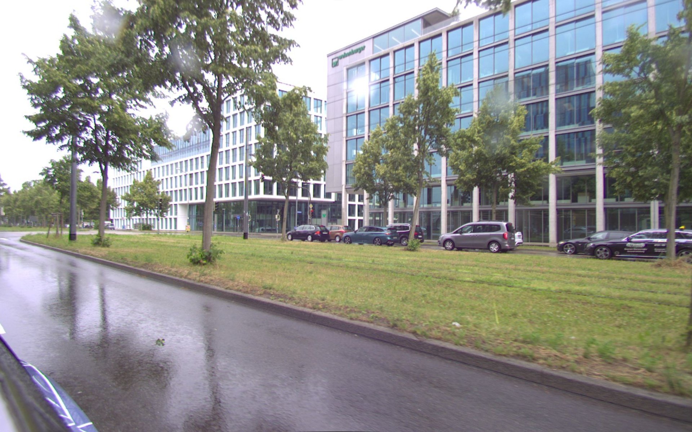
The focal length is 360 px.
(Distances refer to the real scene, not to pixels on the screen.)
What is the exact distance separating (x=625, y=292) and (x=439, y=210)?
38.1 metres

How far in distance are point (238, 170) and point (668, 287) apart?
70.6 meters

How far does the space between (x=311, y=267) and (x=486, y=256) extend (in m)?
8.39

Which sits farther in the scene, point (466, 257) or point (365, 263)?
point (466, 257)

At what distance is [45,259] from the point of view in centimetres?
1320

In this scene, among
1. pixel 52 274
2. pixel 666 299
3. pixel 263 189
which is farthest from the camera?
pixel 263 189

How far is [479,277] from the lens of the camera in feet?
28.7

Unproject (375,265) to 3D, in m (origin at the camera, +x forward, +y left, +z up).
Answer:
(10.90, -1.06, -1.50)

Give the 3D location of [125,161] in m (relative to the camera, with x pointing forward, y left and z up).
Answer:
(15.87, 9.50, 2.30)

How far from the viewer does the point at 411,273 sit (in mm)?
9605

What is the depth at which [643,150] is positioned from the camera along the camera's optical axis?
22.3 m

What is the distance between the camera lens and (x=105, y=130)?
17.1m

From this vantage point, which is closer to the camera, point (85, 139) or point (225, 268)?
point (225, 268)

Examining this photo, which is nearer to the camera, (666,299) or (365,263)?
(666,299)

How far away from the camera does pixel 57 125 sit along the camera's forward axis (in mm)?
15431

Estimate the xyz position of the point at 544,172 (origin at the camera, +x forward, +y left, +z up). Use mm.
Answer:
(26571, -15057, 3010)

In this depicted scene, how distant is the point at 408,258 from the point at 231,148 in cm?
6639

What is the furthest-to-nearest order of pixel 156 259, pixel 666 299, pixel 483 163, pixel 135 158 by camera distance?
pixel 483 163, pixel 135 158, pixel 156 259, pixel 666 299

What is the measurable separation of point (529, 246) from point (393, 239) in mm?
12780

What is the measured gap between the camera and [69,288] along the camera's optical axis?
24.9 feet

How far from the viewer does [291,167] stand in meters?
25.2

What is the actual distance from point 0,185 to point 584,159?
281ft

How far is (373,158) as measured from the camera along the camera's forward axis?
1418 inches
